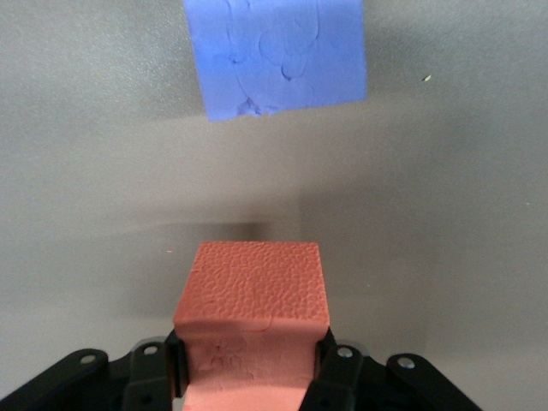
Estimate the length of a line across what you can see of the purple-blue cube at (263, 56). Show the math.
Actual span ≈ 6.0 cm
Endpoints: (194, 61), (364, 51)
Span in pixels = √((364 − 194)² + (61 − 51)²) = 170 px
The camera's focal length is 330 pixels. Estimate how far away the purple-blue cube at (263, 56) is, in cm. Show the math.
Distance from the camera = focal length × actual span ÷ span in pixels = 330 × 6.0 ÷ 170 = 11.6 cm
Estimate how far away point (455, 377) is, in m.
0.28
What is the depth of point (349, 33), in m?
0.12
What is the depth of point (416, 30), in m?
0.17
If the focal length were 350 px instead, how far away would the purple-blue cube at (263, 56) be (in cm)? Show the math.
Distance from the camera = focal length × actual span ÷ span in pixels = 350 × 6.0 ÷ 170 = 12.4 cm
